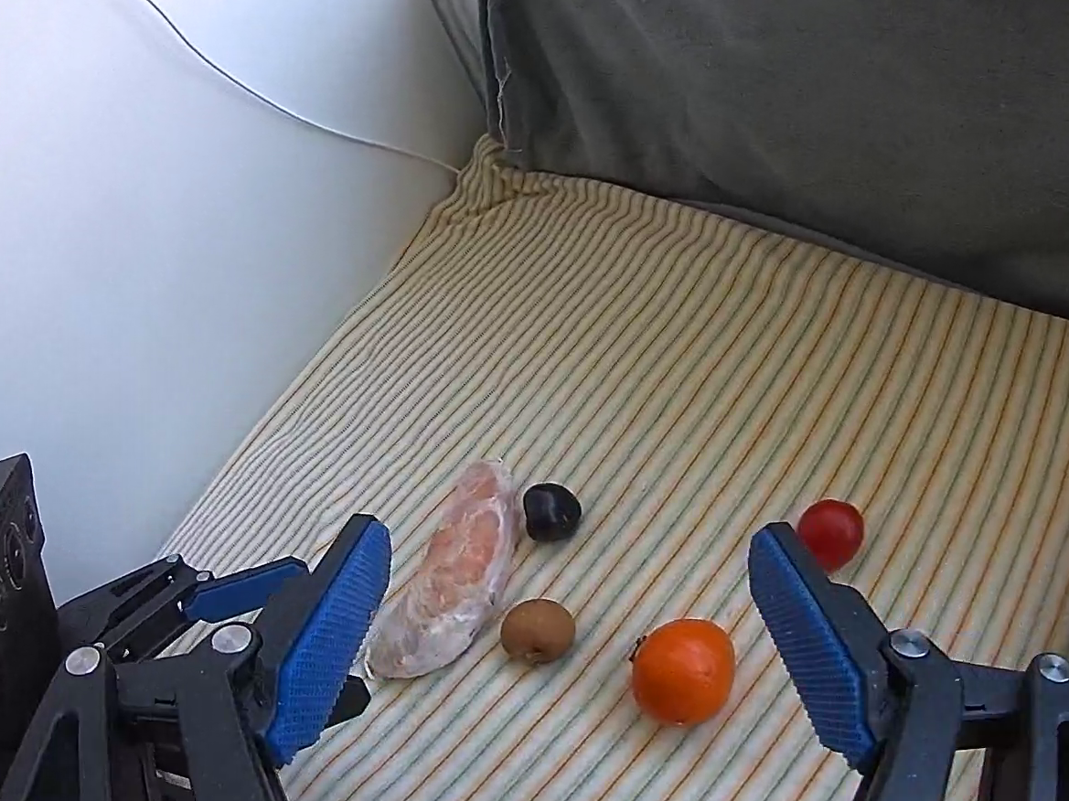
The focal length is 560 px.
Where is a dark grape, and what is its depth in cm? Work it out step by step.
Position in the image: (550, 512)
Endpoints: (552, 483), (552, 542)
Apparent span = 542 - 483 = 59 px
True span ≈ 2.5 cm
Depth = focal length * true span / apparent span = 560 * 2.5 / 59 = 23.7 cm
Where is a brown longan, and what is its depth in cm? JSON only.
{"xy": [537, 631], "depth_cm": 18.9}
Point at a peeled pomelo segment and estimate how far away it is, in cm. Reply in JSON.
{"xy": [450, 597], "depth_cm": 19.9}
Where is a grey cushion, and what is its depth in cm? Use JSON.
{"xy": [927, 58], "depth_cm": 15.5}
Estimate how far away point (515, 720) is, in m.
0.182
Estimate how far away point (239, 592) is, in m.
0.197
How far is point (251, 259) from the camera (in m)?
0.320
